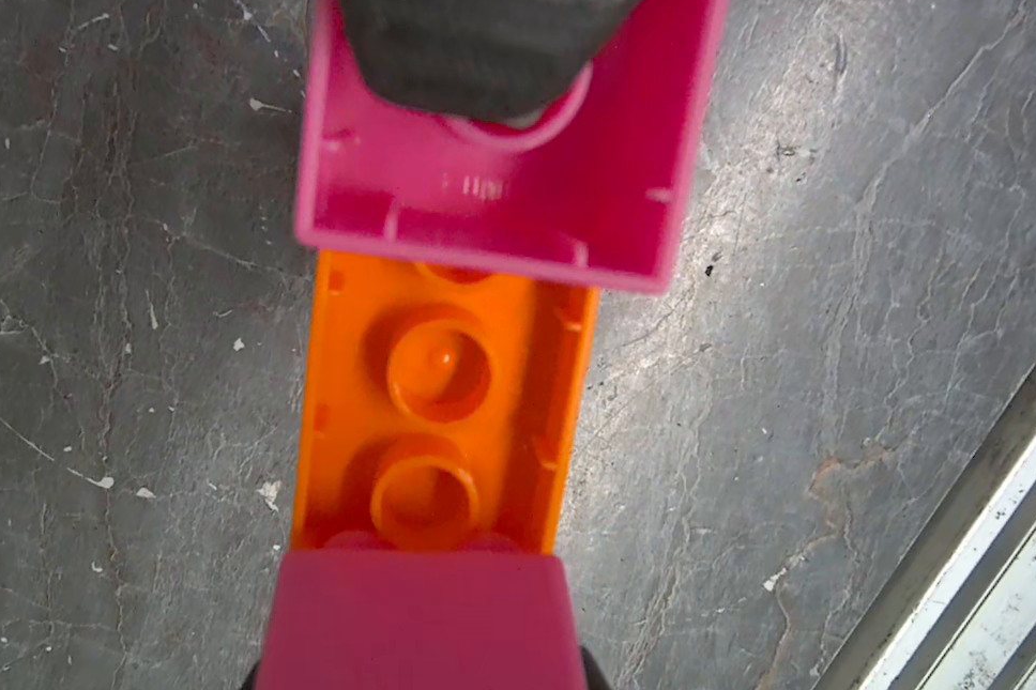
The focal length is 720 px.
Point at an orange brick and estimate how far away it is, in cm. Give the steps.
Location: (447, 356)
Endpoints: (305, 399), (574, 427)
Size in the image = sqrt((574 - 305)^2 + (427 - 399)^2) = 270 px
Real size: about 3.2 cm
Distance from the camera = focal length * real size / size in the image = 720 * 3.2 / 270 = 8.5 cm
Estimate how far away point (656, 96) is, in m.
0.066
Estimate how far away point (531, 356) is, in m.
0.085
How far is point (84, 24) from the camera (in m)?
0.194
